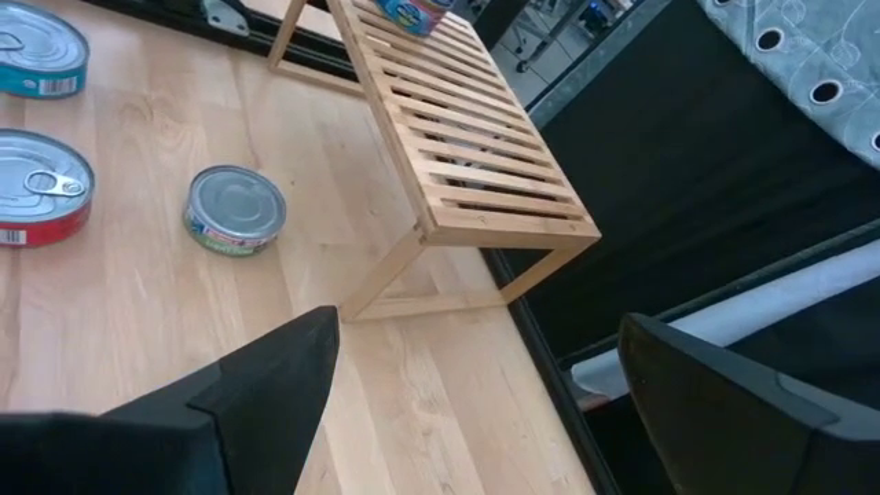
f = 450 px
(1) For someone facing the lens head-on, which arm, left or right, could reach the silvery lid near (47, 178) without crossing their body?
A: right
B: left
Solution: A
(2) Which direction, left or right, do you sweep the silvery lid to get it closer to the gripper, as the camera sees it?
A: left
B: right
Solution: B
